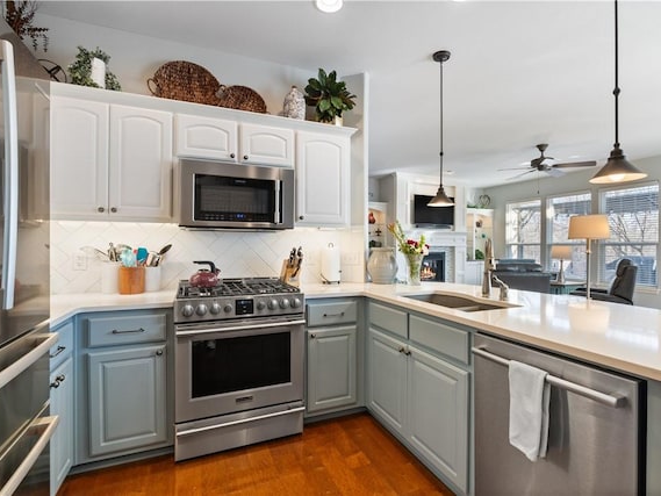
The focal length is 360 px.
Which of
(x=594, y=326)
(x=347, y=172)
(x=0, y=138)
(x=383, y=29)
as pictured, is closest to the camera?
(x=0, y=138)

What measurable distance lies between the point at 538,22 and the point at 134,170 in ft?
9.03

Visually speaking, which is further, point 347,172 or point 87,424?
point 347,172

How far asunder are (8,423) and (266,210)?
1712mm

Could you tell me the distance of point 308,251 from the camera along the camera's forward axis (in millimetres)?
3001

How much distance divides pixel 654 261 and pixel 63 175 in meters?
7.53

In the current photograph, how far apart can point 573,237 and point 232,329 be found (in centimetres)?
279

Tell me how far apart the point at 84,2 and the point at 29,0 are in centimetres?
31

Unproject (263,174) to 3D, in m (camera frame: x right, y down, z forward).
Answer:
(-0.46, -0.51, 2.49)

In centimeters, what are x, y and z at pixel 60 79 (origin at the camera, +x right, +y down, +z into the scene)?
(-171, -107, 234)

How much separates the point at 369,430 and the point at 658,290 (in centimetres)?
575

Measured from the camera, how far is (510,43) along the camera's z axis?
2498mm

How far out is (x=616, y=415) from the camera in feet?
3.27

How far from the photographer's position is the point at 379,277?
2.87 meters

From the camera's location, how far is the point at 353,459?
80.3 inches

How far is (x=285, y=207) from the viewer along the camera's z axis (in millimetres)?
2549

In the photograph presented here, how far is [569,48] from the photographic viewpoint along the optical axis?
2.53 metres

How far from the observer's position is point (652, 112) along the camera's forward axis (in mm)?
3672

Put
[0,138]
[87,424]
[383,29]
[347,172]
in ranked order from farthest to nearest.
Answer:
[347,172] → [383,29] → [87,424] → [0,138]

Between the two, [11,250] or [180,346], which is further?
[180,346]

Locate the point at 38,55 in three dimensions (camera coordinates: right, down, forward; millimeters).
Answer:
(-1831, -1215, 2318)

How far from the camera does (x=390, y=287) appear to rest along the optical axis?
271 centimetres

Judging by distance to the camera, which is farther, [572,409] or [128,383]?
[128,383]
